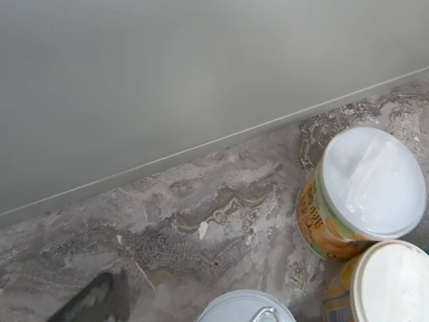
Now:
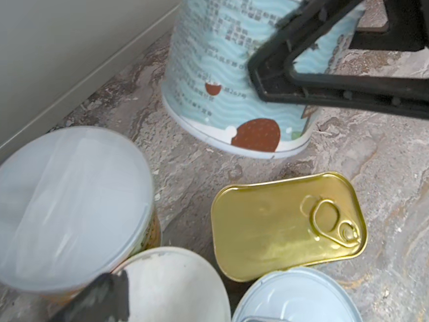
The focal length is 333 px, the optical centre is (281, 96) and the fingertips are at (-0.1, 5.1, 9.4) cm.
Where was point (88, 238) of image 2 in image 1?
[376, 210]
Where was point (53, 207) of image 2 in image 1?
[366, 178]
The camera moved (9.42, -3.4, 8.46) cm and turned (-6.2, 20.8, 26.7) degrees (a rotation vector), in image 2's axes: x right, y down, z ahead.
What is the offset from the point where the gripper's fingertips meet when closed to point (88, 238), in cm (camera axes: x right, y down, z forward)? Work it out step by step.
Match in image 1: (376, 210)
Lens distortion: small
Corrected for the turn = (376, 210) rotated by (6.2, -20.8, -26.7) degrees = (285, 143)
Parallax in x = 285 - 88 = 197 px
Pixels from centre = 285 - 281 = 4 px
Depth = (focal length · move right - pixels from centre · move ahead) / parallax = (333 · 9.42 - 4 · 8.46) / 197 = (3136.86 - 33.84) / 197 = 3103.02 / 197 = 15.8 cm
Right of the camera ≈ -9.2 cm
Down from the camera ≈ 6.3 cm
Offset = (right, down, depth) - fingertips = (-9.2, 6.3, 15.8) - (-0.1, 5.1, 9.4) = (-9.1, 1.2, 6.4) cm
Between the fingers? no
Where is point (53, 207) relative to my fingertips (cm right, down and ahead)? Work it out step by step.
Match in image 1: (366, 178)
Lens distortion: small
Corrected for the turn = (366, 178) rotated by (6.2, -20.8, -26.7) degrees = (265, 122)
Parallax in x = 265 - 53 = 212 px
Pixels from centre = 265 - 281 = -16 px
Depth = (focal length · move right - pixels from centre · move ahead) / parallax = (333 · 9.42 - (-16) · 8.46) / 212 = (3136.86 - (-135.36)) / 212 = 3272.22 / 212 = 15.4 cm
Right of the camera ≈ -10.5 cm
Down from the camera ≈ 4.8 cm
Offset = (right, down, depth) - fingertips = (-10.5, 4.8, 15.4) - (-0.1, 5.1, 9.4) = (-10.4, -0.3, 6.0) cm
Between the fingers? no
